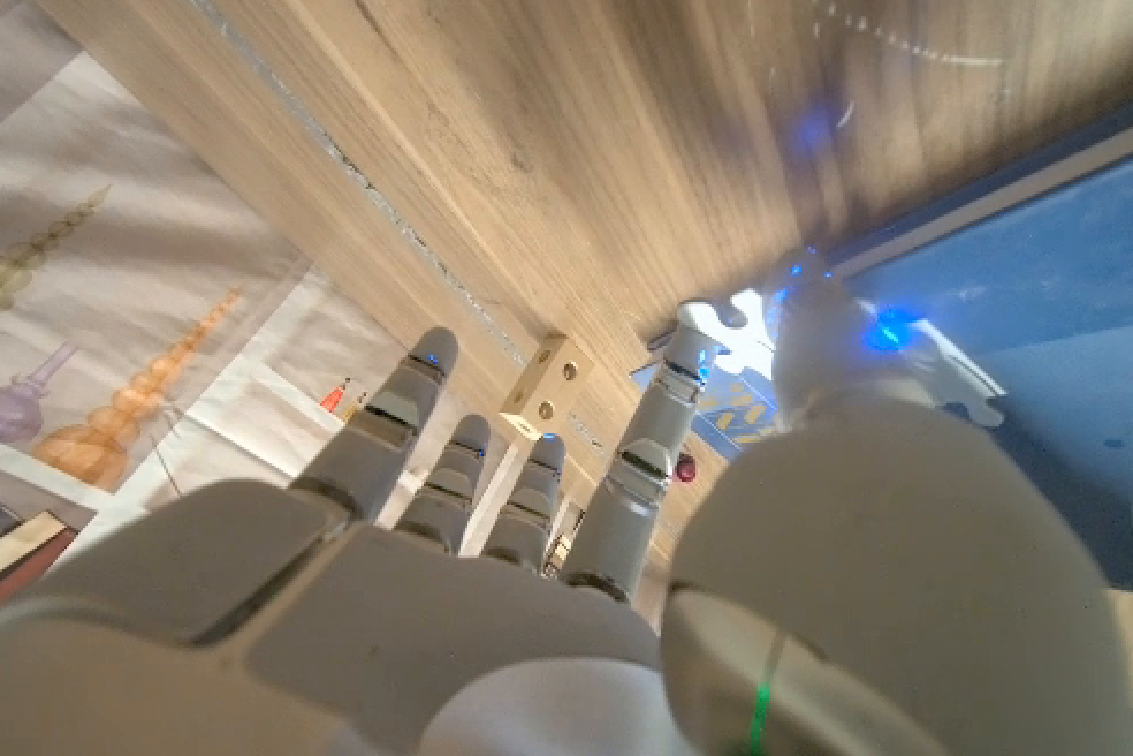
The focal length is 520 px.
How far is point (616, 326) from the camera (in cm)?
28.6
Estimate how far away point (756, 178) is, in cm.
15.9
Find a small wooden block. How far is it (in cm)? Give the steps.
Location: (553, 379)
Edge pixels: (523, 435), (577, 349)
Size in pixels = √((577 − 523)² + (435 − 349)²) = 102 px
True size ≈ 6.2 cm
Depth = focal length × true size / size in pixels = 520 × 6.2 / 102 = 31.6 cm
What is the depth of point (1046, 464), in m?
0.158
